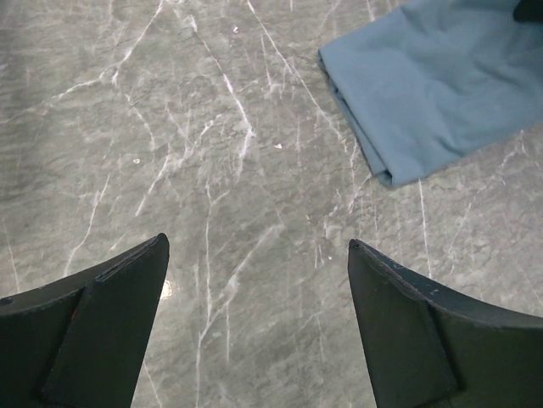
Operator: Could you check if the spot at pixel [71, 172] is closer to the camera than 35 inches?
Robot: yes
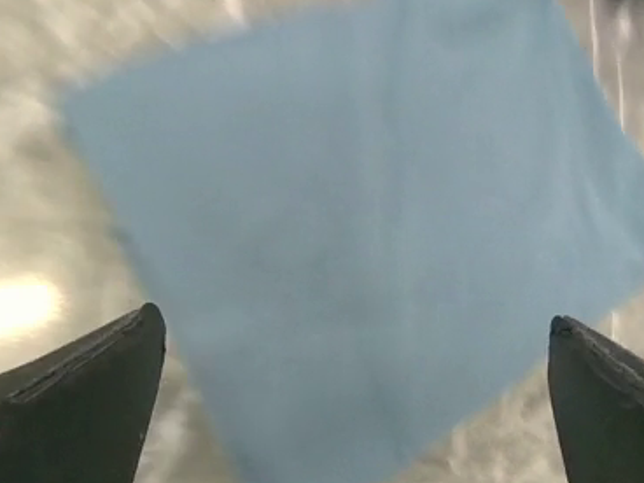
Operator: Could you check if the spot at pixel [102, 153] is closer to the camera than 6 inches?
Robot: no
